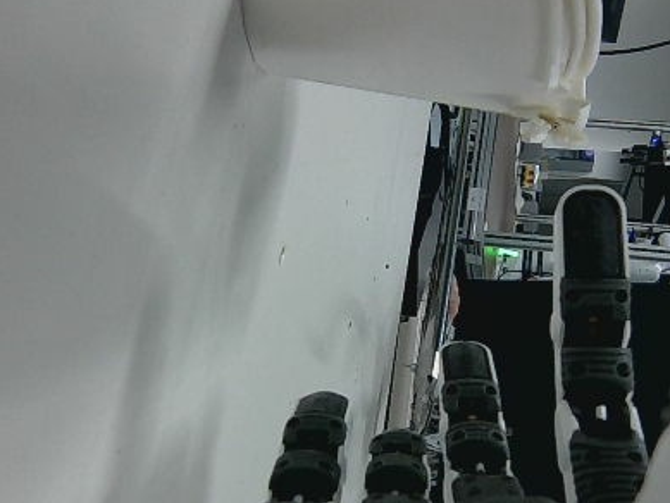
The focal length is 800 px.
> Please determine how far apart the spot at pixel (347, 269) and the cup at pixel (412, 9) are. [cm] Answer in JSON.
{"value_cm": 21.3}
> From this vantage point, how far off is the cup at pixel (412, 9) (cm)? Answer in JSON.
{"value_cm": 24.1}
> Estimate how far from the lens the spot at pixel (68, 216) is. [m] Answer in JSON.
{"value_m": 0.176}
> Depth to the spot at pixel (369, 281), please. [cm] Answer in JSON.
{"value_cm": 49.6}
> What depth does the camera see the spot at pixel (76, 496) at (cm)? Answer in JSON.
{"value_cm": 18.8}
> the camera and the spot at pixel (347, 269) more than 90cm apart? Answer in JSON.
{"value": false}
